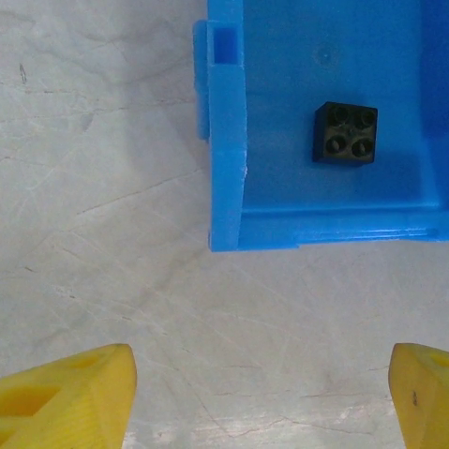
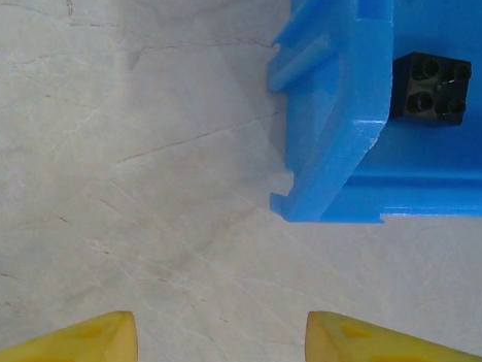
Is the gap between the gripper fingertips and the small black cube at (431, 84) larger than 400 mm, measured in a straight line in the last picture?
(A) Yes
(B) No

(B)

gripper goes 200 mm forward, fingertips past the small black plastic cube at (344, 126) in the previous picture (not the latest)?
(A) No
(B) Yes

(B)

